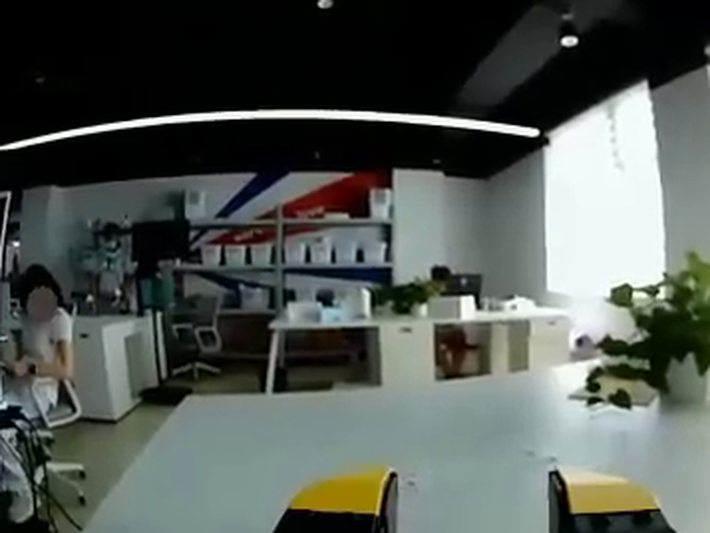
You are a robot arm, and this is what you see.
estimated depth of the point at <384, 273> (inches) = 192
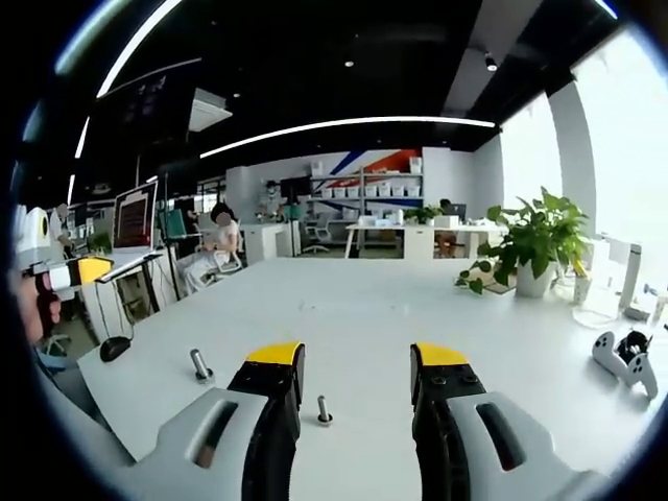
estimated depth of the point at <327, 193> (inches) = 180
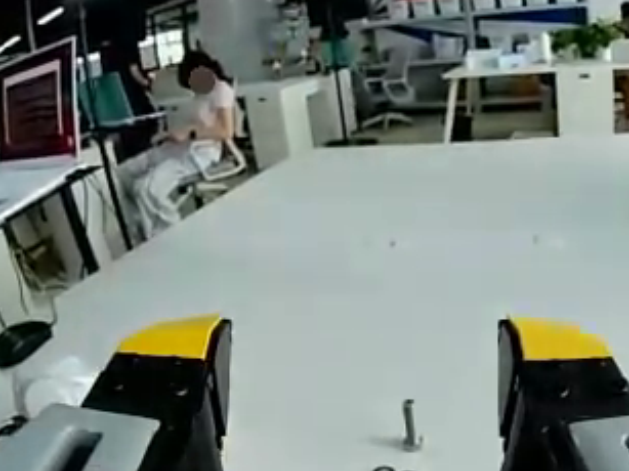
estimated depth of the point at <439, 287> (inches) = 21
